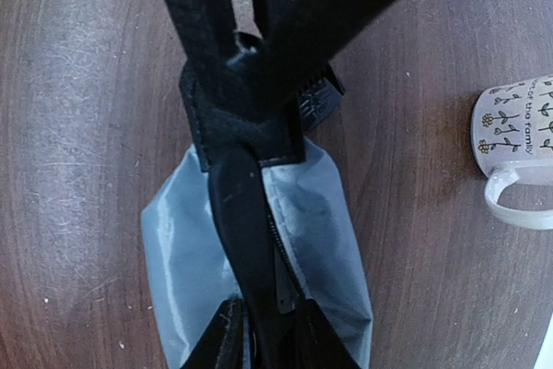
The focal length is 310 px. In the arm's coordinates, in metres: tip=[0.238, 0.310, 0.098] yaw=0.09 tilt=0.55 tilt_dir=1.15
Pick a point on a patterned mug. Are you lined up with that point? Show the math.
Patterned mug: pixel (512, 124)
Spot straight below the gripper: (269, 312)
Error right in the picture: about 0.201 m
Error up in the picture: about 0.072 m
Picture right, in the arm's axes = (cos(yaw), sin(yaw)) = (cos(0.09), sin(0.09)) = (0.996, 0.090)
Picture up, in the arm's axes = (-sin(yaw), cos(yaw)) = (-0.090, 0.996)
Move = error right * picture right + error up * picture up = 0.201 * (0.996, 0.090) + 0.072 * (-0.090, 0.996) = (0.194, 0.090) m
New position = tip + move = (0.238, 0.310) + (0.194, 0.090) = (0.432, 0.400) m
Distance to move = sqrt(0.194^2 + 0.090^2) = 0.214 m
Lined up (within 0.02 m)? 0.214 >= 0.02, so no
